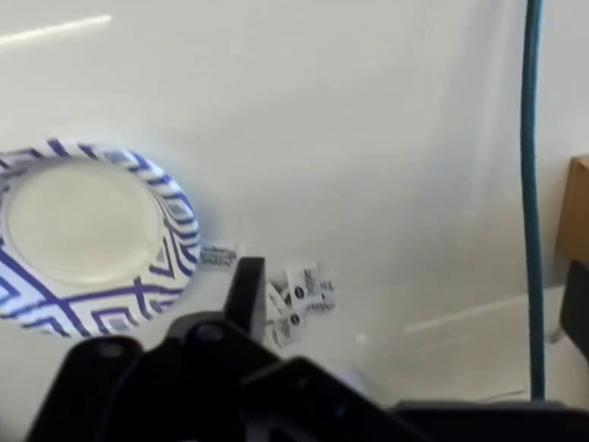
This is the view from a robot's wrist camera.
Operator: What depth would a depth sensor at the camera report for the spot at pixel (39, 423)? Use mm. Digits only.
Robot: 90
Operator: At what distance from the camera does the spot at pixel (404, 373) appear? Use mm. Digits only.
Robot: 523
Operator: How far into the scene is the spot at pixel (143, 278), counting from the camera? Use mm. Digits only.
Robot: 400
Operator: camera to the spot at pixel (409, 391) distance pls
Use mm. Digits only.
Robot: 538
